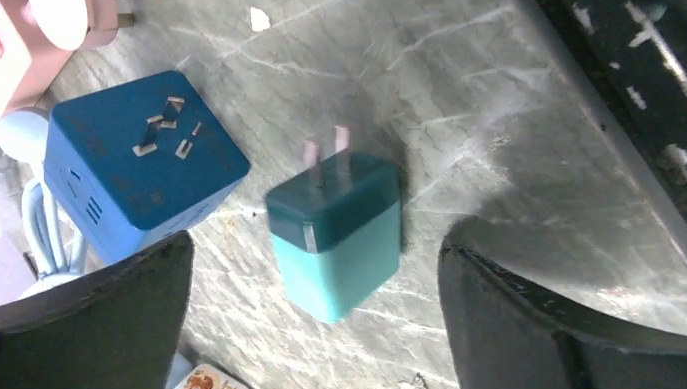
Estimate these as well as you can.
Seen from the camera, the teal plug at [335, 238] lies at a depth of 5 inches.
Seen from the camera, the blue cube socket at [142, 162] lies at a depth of 7 inches.
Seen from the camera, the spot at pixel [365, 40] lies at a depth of 5 inches.
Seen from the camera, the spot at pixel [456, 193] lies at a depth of 6 inches.
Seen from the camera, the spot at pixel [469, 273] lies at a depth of 5 inches.
